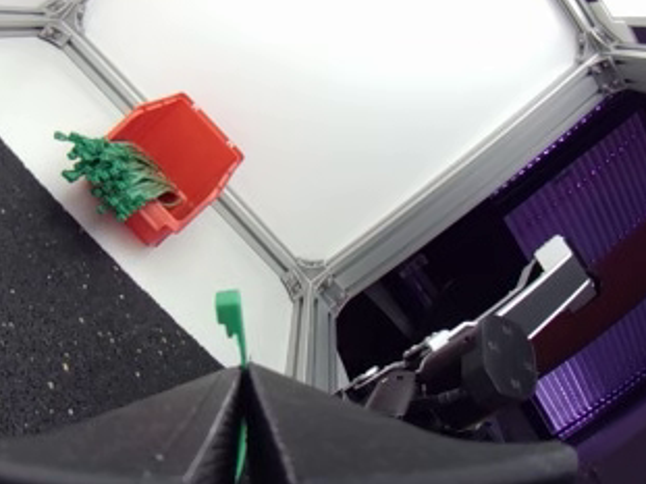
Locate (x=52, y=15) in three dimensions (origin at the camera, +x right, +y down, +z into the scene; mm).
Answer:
(-453, -404, 654)

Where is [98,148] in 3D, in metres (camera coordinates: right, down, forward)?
(-0.222, -0.096, 0.427)

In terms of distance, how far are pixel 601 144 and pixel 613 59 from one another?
2136 millimetres

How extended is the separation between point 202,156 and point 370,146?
0.989 ft

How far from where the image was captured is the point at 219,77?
2.533 feet

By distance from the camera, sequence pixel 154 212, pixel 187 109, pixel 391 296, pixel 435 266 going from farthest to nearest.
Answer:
pixel 435 266, pixel 391 296, pixel 187 109, pixel 154 212

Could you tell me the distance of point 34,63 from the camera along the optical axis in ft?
1.953

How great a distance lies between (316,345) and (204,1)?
60.8cm

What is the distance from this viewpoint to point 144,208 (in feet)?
1.669

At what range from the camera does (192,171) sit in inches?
27.64

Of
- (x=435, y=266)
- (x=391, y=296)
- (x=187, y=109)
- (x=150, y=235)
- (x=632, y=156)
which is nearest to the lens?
(x=150, y=235)

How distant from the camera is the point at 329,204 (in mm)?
867

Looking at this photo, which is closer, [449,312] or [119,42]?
[119,42]

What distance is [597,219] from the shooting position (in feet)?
8.600

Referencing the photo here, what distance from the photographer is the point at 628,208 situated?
8.505ft

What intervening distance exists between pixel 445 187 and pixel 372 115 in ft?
0.593

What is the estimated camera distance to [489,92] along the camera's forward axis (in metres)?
0.789

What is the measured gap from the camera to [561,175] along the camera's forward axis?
98.61 inches

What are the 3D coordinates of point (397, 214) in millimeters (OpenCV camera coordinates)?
(136, -48, 845)

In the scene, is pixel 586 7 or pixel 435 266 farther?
pixel 435 266

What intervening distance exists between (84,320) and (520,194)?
260.4 cm

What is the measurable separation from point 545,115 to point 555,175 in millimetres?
1968

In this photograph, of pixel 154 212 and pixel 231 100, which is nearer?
pixel 154 212
